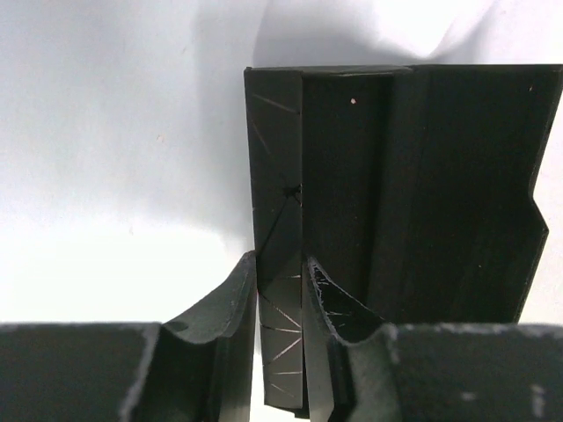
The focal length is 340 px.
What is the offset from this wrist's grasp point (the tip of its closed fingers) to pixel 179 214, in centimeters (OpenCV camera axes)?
(-4.5, -1.8, 0.5)

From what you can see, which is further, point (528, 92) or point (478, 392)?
point (528, 92)

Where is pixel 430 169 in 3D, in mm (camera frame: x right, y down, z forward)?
(62, -19, 145)

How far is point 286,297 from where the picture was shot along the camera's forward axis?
0.451 feet

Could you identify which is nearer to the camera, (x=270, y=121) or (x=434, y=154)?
(x=270, y=121)

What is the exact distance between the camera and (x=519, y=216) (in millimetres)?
156

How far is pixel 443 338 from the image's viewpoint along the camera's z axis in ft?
0.111

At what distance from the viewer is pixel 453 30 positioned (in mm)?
128

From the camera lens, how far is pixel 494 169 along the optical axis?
14.6cm

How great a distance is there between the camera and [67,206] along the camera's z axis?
0.490ft

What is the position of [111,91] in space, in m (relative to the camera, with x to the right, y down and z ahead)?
(-0.066, -0.047, 0.130)

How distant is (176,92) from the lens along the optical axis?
0.432 feet

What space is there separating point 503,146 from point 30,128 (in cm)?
19.2

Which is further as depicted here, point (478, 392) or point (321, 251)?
point (321, 251)

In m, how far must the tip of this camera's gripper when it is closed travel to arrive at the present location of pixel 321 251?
0.022

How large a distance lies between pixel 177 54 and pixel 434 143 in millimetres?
107

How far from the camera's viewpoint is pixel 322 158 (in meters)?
0.143

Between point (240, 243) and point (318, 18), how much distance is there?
0.100m

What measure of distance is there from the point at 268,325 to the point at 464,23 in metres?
0.140

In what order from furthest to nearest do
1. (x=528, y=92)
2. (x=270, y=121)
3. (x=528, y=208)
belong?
1. (x=528, y=208)
2. (x=528, y=92)
3. (x=270, y=121)

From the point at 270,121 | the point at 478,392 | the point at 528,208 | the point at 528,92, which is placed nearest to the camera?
the point at 478,392

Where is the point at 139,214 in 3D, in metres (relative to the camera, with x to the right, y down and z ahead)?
(-0.065, 0.000, 0.153)

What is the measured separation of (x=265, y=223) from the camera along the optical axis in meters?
0.126

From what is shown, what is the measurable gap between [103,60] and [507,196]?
6.87 inches

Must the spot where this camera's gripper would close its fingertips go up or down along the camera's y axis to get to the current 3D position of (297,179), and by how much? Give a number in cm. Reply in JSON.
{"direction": "up", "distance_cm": 2.9}

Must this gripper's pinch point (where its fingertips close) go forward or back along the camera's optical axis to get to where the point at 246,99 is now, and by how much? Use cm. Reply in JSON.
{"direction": "back", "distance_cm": 4.0}

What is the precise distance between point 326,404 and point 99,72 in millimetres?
133
